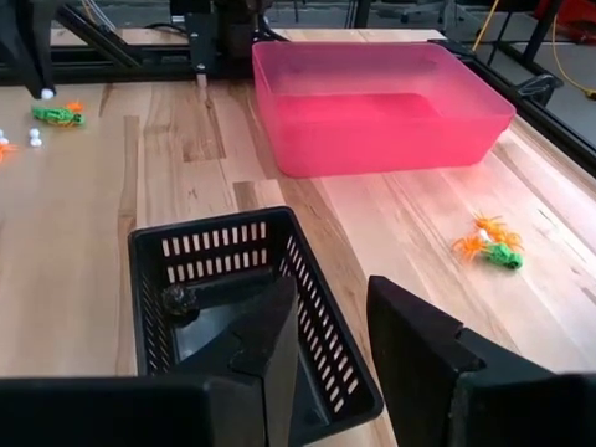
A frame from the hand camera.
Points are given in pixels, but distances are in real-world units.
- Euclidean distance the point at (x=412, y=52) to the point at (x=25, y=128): 18.5 in
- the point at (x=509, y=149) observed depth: 19.1 in
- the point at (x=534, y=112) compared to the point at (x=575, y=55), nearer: the point at (x=534, y=112)
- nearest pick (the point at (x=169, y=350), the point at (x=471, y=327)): the point at (x=169, y=350)
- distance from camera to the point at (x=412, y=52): 20.9 in
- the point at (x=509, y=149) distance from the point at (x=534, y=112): 3.9 in
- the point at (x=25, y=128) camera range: 16.6 in
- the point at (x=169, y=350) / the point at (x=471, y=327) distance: 8.5 in
